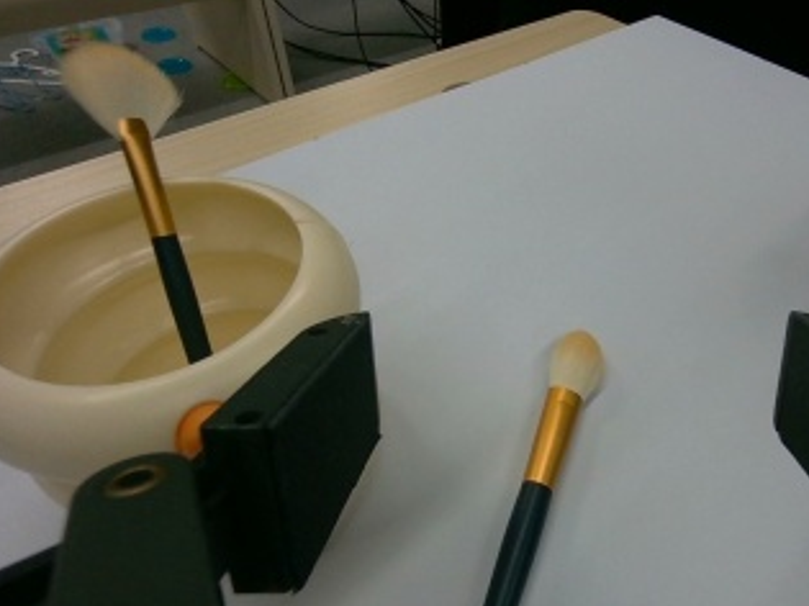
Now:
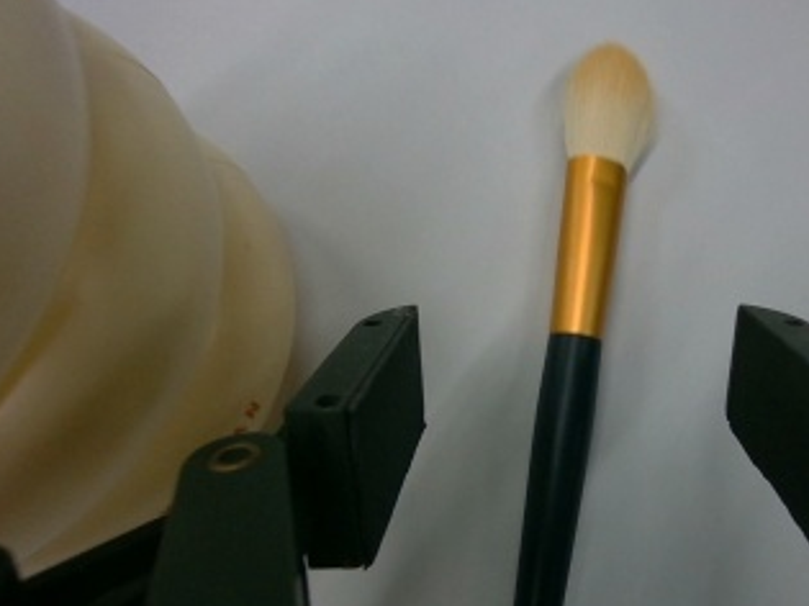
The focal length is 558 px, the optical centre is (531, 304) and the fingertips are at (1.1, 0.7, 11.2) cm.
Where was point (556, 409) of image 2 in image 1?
[520, 526]
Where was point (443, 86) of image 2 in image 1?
[482, 337]
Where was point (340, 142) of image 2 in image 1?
[415, 355]
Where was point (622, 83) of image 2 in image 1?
[585, 350]
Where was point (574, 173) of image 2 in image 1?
[550, 395]
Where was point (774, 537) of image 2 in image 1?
out of view
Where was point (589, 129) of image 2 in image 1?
[563, 372]
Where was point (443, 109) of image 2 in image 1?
[480, 349]
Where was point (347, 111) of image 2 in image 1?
[425, 340]
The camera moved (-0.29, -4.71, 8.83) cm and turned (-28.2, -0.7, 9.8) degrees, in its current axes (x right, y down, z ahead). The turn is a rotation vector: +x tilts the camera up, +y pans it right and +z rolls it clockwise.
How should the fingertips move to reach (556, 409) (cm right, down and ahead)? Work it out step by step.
Match in image 1: (520, 526)
Lens distortion: small
With the camera's turn undone = (520, 526) rotated by (28.2, 0.7, -9.8) degrees = (540, 240)
Parallax in y = 240 − 409 = -169 px
Pixels from centre = 240 − 304 = -64 px
Depth = (focal length × move down − pixels from centre × move ahead) ÷ parallax = (558 × (-4.71) − (-64) × 8.83) ÷ (-169) = (-2628.18 − (-565.12)) ÷ (-169) = -2063.06 ÷ (-169) = 12.2 cm
Right of the camera = (x − centre x) × depth ÷ focal length = (556 − 531) × 12.2 ÷ 558 = 0.5 cm
Down from the camera = (y − centre y) × depth ÷ focal length = (409 − 304) × 12.2 ÷ 558 = 2.3 cm
From the fingertips = (right, down, depth) − fingertips = (0.5, 2.3, 12.2) − (1.1, 0.7, 11.2) = (-0.6, 1.6, 1.0) cm
If I closed now, would that point be between the fingertips? no
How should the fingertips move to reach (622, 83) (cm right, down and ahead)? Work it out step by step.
Match in image 1: (585, 350)
Lens distortion: small
With the camera's turn undone = (585, 350) rotated by (28.2, 0.7, -9.8) degrees = (580, 51)
Parallax in x = 580 − 622 = -42 px
Pixels from centre = 580 − 531 = 49 px
Depth = (focal length × move right − pixels from centre × move ahead) ÷ parallax = (558 × (-0.29) − 49 × 8.83) ÷ (-42) = (-161.82 − 432.67) ÷ (-42) = -594.49 ÷ (-42) = 14.2 cm
Right of the camera = (x − centre x) × depth ÷ focal length = (622 − 531) × 14.2 ÷ 558 = 2.3 cm
Down from the camera = (y − centre y) × depth ÷ focal length = (83 − 304) × 14.2 ÷ 558 = -5.6 cm
From the fingertips = (right, down, depth) − fingertips = (2.3, -5.6, 14.2) − (1.1, 0.7, 11.2) = (1.2, -6.3, 3.0) cm
If I closed now, would that point be between the fingertips? no
